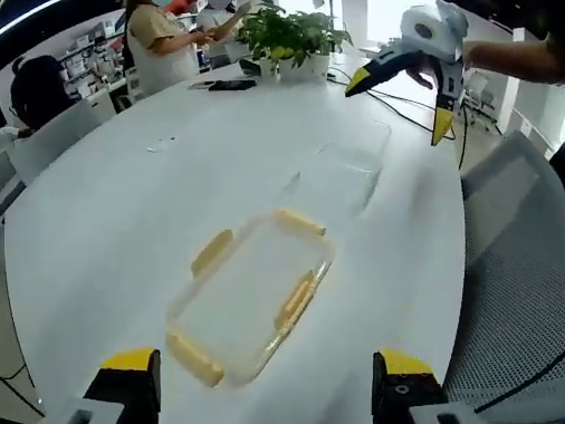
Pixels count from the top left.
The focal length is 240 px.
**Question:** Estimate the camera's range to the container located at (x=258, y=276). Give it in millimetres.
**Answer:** About 240 mm from the camera.

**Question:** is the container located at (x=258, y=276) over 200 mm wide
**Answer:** no

